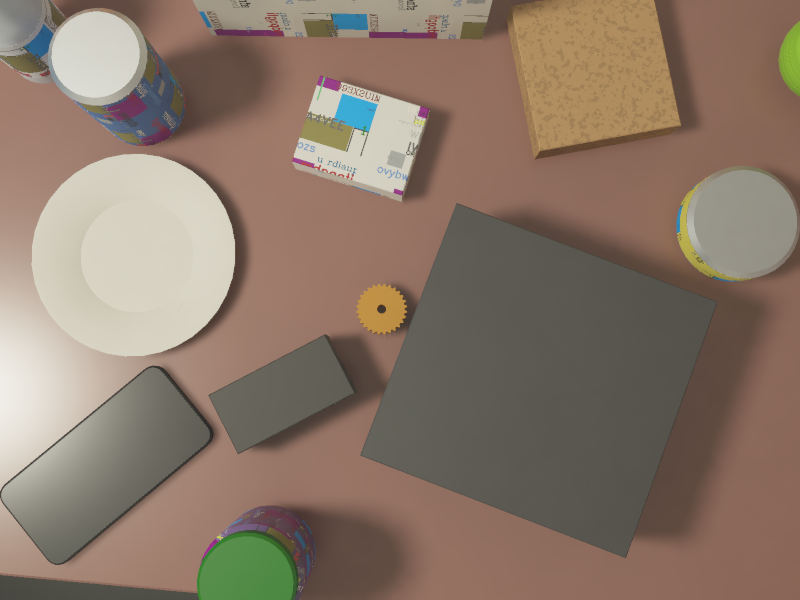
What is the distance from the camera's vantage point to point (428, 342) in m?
0.649

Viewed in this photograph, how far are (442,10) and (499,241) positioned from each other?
0.179m

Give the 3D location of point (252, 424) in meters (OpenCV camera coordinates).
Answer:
(-0.107, 0.090, 0.688)

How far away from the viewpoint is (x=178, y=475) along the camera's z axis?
72.5 cm

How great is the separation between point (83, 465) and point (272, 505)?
0.146 m

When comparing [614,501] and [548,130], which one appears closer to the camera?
[614,501]

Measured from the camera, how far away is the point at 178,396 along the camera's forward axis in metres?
0.721

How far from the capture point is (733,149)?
74.4 cm

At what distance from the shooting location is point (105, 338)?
28.34 inches

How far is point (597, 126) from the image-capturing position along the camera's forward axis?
0.715 meters

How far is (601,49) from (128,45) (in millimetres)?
346

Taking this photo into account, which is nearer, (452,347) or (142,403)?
(452,347)

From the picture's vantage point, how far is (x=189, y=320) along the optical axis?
72.1 centimetres

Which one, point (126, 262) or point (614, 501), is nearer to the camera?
point (614, 501)

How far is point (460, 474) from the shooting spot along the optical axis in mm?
642

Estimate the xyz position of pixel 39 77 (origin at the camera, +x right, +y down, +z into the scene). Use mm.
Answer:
(-278, -172, 732)

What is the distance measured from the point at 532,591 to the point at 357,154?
0.356 m
